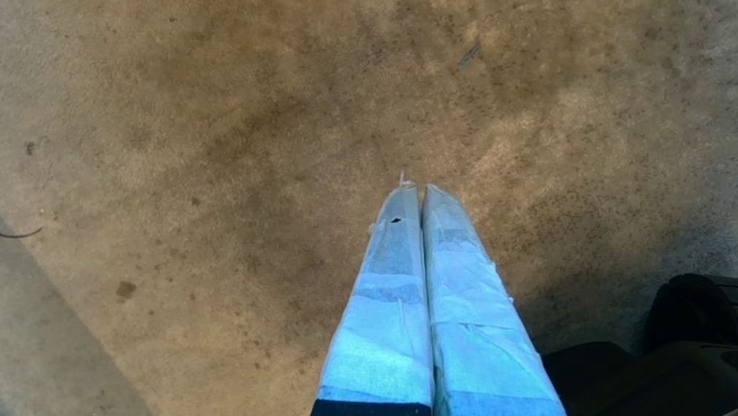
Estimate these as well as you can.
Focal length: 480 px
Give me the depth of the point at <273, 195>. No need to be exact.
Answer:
19 inches.
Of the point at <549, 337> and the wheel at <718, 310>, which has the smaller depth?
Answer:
The wheel at <718, 310>.
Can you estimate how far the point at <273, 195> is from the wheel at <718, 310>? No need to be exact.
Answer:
17 inches.
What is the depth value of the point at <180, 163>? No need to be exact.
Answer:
19 inches.
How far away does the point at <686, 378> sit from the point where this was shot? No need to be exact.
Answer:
12 inches.
